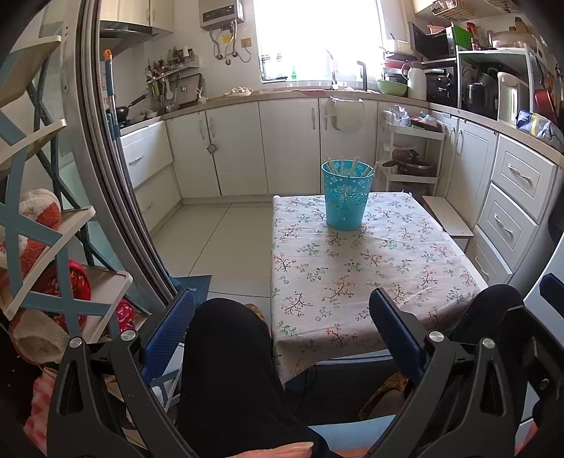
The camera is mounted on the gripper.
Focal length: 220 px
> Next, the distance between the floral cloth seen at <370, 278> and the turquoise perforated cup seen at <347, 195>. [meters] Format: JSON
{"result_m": 0.202}
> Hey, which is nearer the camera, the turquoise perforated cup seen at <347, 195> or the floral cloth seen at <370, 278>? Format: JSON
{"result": "floral cloth"}
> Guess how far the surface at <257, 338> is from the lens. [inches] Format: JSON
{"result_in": 11.2}
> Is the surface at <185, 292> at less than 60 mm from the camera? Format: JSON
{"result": false}
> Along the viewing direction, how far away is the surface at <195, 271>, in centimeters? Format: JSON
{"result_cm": 109.3}
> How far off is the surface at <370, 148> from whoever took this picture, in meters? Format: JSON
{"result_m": 1.254}
